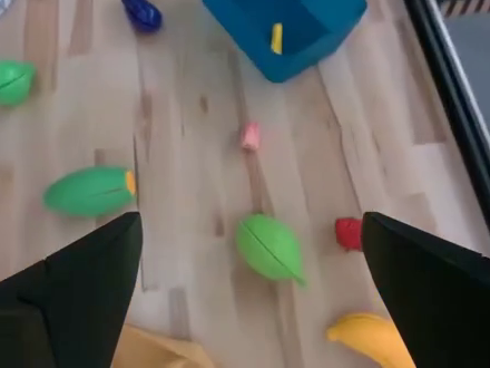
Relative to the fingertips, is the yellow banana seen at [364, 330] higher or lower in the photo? Lower.
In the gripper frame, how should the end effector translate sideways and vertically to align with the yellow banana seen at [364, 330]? Right: 111 millimeters, down: 194 millimeters.
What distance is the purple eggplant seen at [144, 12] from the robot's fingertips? 393 millimeters.
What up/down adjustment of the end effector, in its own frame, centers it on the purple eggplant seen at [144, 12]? Up: 74 millimeters.
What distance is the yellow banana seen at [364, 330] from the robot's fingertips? 271 millimeters.
